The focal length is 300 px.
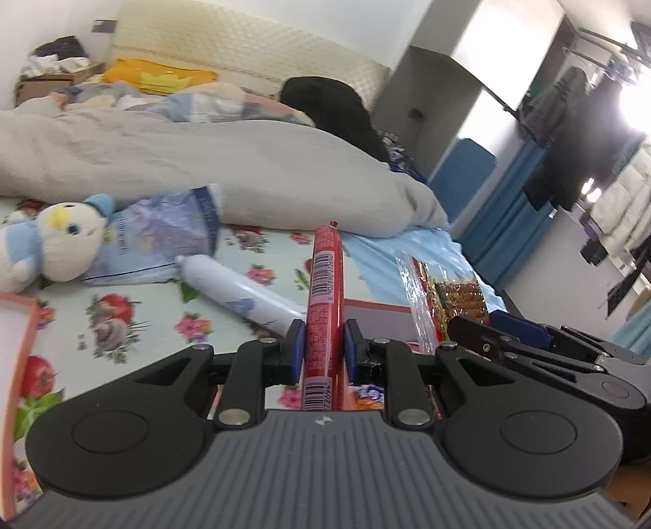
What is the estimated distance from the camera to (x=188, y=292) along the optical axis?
1.518 ft

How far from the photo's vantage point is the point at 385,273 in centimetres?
73.4

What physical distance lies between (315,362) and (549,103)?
1745mm

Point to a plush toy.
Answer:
(49, 248)

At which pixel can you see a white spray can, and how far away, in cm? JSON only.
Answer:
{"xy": [239, 295], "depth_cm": 45.1}

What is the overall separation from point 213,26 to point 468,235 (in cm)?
251.1

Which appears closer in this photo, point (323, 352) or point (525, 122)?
point (323, 352)

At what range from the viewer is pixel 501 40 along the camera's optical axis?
1.31 meters

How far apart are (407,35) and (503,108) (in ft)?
2.79

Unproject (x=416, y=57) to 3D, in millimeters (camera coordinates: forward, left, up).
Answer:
(1738, -639, 1382)

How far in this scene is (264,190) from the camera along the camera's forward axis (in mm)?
656

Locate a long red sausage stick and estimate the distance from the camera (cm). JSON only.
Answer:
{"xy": [324, 293], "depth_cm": 16.2}

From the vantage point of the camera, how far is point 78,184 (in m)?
0.43

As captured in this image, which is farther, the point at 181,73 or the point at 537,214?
the point at 537,214

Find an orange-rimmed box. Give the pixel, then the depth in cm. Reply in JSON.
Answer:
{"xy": [378, 307], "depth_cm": 46.0}

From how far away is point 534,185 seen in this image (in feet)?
4.19

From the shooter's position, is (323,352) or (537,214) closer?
(323,352)

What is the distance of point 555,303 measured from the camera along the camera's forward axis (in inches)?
71.43

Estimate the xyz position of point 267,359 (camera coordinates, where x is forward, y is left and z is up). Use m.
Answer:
(0.098, 0.019, -0.035)

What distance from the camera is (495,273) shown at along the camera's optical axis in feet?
7.27

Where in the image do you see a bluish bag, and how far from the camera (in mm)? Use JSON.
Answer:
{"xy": [163, 240], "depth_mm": 456}

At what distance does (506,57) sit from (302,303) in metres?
2.03
